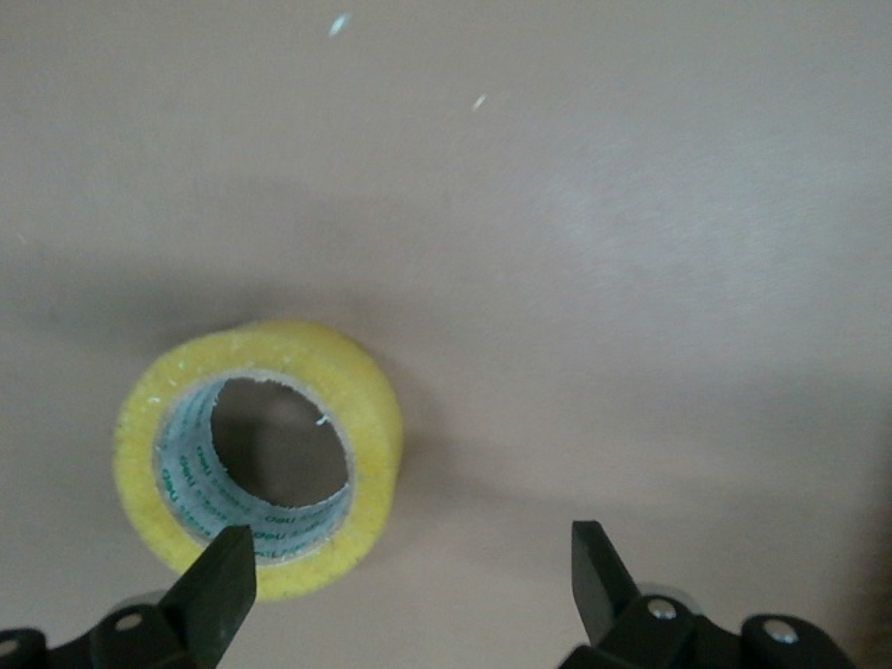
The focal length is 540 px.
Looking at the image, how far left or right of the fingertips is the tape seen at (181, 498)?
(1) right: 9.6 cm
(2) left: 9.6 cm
(2) left: 9.6 cm
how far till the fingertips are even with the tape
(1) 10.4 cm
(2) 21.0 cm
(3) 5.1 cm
(3) 5.1 cm
